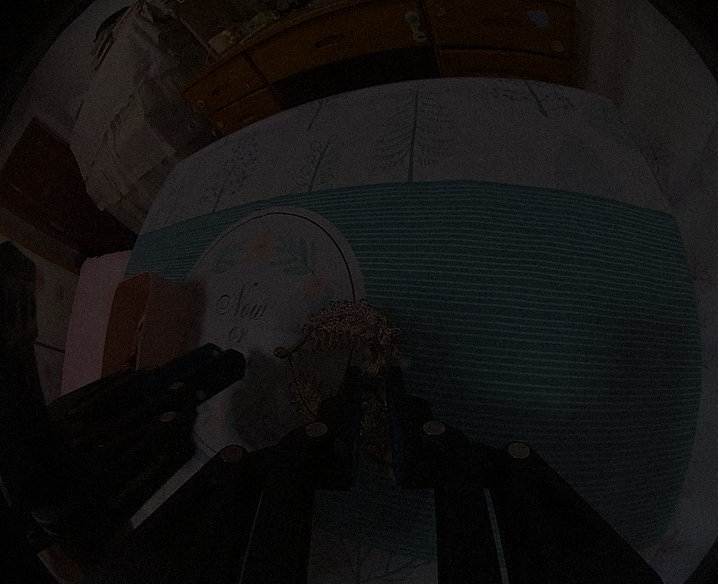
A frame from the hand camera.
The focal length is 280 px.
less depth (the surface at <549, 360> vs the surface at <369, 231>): the surface at <549, 360>
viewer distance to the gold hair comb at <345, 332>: 5.7in
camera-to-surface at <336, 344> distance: 6.1in
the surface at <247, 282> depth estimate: 7.7in
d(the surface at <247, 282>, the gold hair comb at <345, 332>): 4.0in
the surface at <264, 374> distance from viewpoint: 6.6in
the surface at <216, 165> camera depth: 11.1in
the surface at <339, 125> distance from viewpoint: 8.6in
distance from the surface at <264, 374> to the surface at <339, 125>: 9.0in
